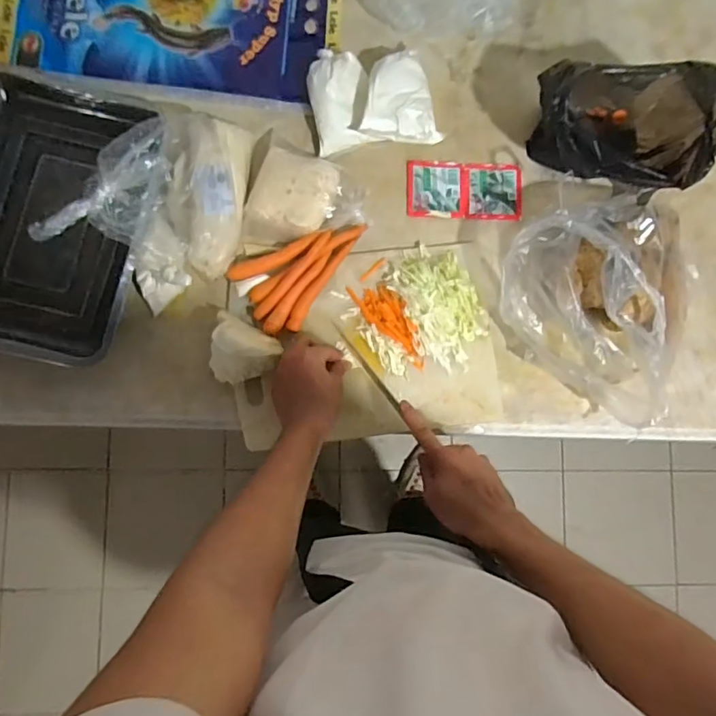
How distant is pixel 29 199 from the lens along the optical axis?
673 millimetres

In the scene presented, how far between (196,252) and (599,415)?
551 mm

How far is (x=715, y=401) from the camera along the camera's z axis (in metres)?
0.70

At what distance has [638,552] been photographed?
53.02 inches

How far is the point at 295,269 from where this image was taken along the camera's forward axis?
0.67 metres

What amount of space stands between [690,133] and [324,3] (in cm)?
49.2

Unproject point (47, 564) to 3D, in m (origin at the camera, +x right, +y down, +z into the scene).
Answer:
(-0.794, 0.529, 1.352)

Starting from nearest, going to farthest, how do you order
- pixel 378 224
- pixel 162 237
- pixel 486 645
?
pixel 486 645 → pixel 162 237 → pixel 378 224

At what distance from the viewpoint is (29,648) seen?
4.301ft

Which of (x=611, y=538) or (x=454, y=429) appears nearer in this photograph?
(x=454, y=429)

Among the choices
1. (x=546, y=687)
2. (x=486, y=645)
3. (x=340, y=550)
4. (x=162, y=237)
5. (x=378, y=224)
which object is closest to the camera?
(x=546, y=687)

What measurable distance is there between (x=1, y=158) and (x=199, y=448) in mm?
792

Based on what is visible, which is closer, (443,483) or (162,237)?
(443,483)

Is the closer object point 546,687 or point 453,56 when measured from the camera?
point 546,687

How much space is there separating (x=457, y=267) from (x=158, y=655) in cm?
54.0

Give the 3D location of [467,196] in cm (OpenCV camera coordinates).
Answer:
(14.9, -21.9, 71.3)

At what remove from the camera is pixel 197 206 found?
631mm

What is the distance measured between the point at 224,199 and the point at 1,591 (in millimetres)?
1242

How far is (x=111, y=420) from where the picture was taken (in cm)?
65.2

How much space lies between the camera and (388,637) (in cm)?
32.7

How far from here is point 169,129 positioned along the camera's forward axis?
65.9 centimetres

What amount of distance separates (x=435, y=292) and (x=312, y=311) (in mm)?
161

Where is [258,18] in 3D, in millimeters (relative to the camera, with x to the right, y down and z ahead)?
(-133, -454, 704)
